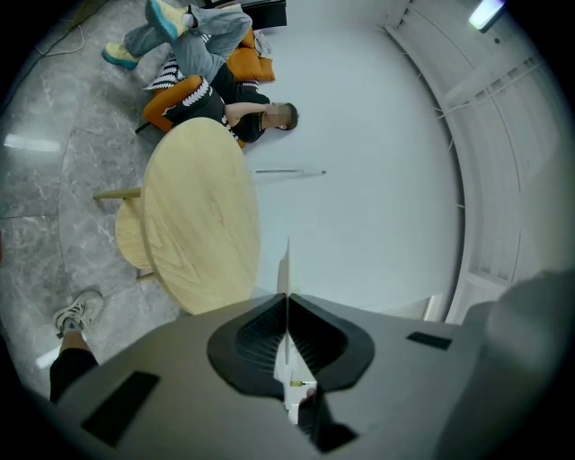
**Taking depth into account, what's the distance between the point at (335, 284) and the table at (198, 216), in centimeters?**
106.3 cm.

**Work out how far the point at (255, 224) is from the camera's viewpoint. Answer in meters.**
0.623 m.

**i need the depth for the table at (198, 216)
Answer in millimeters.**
240 mm.

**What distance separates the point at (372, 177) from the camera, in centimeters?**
91.5 cm.

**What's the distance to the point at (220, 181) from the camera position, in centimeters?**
33.3 cm.

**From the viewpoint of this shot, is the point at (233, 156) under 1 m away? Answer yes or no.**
Yes.

